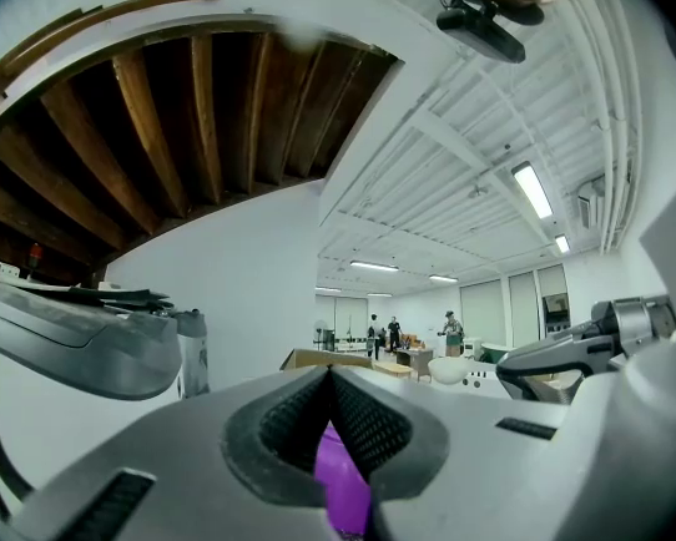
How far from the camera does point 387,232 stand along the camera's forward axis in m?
3.03

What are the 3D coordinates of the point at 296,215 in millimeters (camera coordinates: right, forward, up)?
(-376, 1649, 508)

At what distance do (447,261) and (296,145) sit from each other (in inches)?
163.85

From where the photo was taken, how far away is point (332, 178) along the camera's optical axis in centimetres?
164.4

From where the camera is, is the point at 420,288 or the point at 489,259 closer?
the point at 489,259

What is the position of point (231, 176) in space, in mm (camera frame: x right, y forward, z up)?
(-777, 1187, 704)

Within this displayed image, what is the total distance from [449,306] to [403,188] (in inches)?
162.94

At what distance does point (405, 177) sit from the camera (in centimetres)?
193.1

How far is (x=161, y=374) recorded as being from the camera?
22.4 cm

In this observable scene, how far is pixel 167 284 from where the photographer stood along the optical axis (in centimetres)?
105.6

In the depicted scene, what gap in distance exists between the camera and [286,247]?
1.57 meters

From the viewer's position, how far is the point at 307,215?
67.41 inches

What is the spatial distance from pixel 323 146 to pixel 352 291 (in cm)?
428.1

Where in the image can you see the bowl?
(341, 475)

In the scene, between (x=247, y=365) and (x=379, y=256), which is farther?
(x=379, y=256)

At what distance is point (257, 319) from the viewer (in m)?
1.37

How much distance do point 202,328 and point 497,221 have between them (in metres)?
3.85

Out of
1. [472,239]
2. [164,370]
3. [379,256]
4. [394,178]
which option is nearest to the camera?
[164,370]
